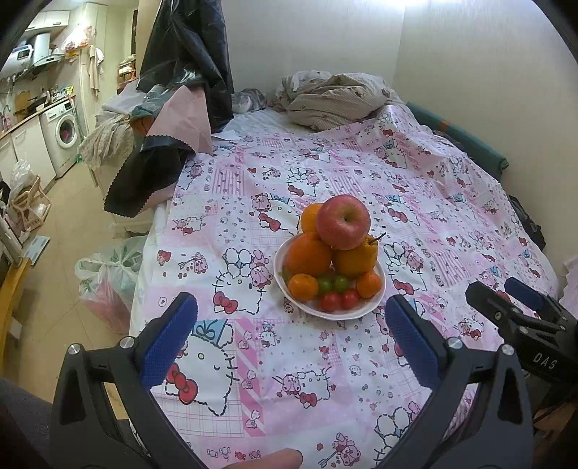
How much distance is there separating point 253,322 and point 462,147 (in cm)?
130.5

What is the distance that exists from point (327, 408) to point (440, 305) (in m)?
0.28

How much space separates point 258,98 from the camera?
123.2 cm

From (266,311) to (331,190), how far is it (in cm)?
40.0

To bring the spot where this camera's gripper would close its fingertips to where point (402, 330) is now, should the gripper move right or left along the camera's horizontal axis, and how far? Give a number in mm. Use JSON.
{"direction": "right", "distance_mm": 52}

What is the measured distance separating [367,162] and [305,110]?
1.444ft

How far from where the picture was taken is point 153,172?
1.434ft

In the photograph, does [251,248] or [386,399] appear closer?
[386,399]

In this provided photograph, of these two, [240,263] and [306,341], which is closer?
[306,341]

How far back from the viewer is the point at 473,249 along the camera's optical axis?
1.494ft

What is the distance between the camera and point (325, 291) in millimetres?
336

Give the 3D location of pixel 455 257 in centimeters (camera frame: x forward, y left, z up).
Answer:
(42.3, -39.4, -6.2)

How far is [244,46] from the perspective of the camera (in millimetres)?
1095

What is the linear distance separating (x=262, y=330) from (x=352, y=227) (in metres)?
0.19

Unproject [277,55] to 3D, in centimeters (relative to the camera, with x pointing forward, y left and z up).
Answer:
(119.8, 8.8, 123.6)

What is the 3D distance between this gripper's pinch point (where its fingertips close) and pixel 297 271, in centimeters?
21.8

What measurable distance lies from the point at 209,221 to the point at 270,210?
0.459ft

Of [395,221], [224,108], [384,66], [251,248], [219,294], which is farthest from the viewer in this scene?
[384,66]

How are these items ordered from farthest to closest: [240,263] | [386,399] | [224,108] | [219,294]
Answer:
1. [224,108]
2. [240,263]
3. [219,294]
4. [386,399]

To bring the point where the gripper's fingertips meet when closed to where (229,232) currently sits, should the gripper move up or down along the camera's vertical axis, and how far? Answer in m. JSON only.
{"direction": "up", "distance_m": 0.032}

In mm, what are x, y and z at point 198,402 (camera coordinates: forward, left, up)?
(195, 114, -212)

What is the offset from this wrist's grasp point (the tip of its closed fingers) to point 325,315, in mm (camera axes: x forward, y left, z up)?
(168, -50, -86)

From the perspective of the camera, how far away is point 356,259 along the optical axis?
1.113 ft

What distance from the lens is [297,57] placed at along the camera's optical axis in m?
1.24

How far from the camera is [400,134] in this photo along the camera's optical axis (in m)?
0.75

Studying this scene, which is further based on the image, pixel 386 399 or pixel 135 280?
pixel 135 280

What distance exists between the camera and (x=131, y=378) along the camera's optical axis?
47mm
